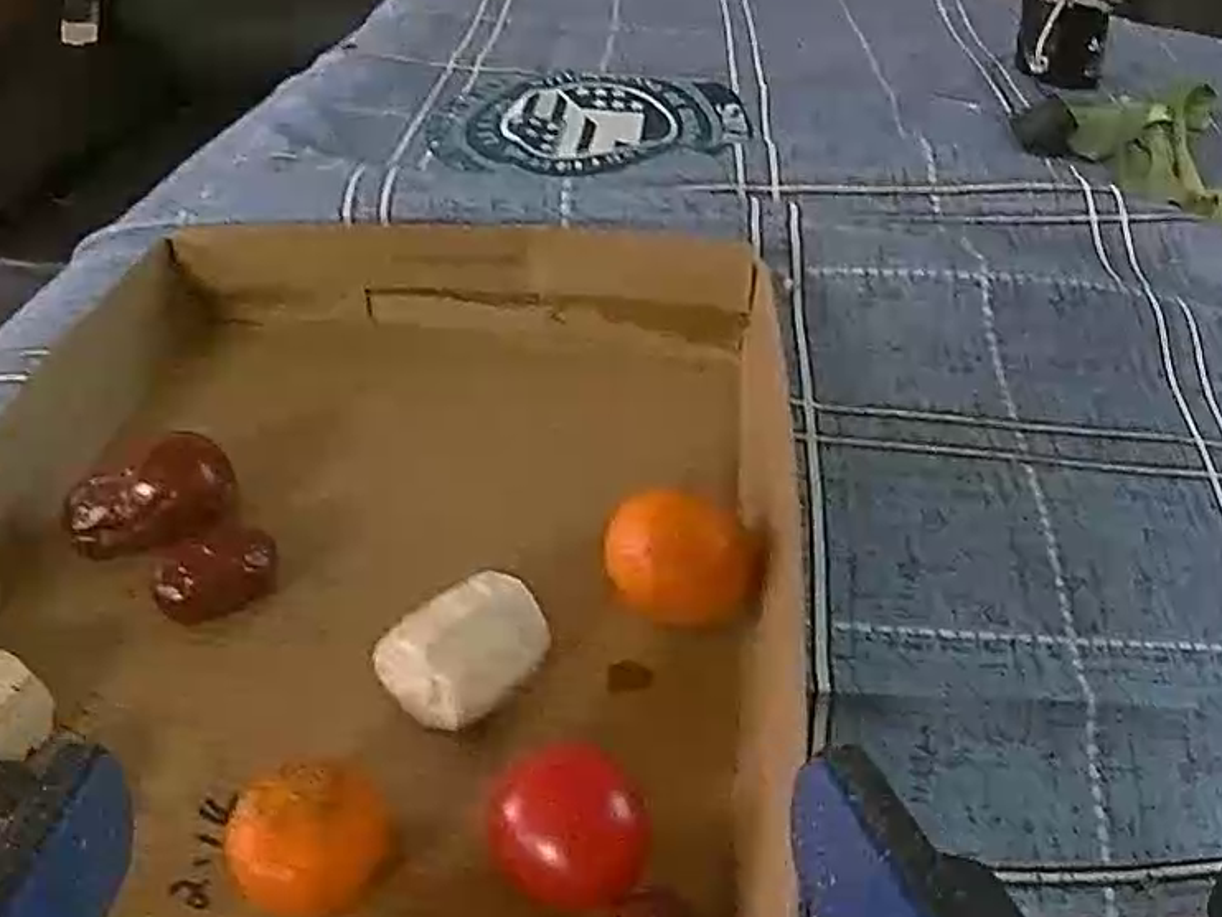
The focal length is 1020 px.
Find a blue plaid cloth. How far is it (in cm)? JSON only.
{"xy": [1178, 543], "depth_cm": 24.2}
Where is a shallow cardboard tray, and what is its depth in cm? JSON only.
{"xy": [427, 409], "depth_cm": 30.0}
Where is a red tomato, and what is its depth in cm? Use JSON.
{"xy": [564, 812], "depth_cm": 17.3}
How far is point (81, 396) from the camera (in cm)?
29.2
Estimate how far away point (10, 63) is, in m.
1.35
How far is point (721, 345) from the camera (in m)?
0.31
